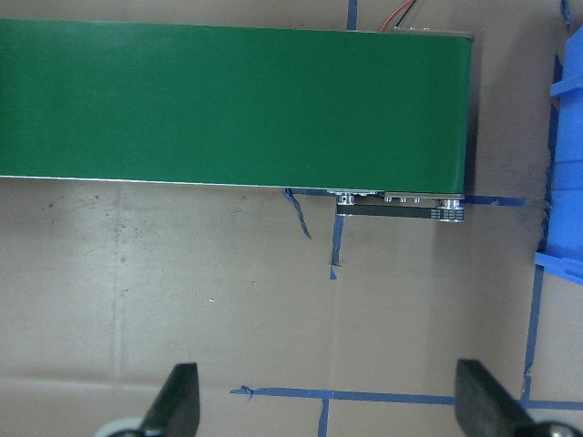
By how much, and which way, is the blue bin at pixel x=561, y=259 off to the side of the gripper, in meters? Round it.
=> 0.27m to the right.
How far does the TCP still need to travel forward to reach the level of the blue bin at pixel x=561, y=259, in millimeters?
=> 282mm.
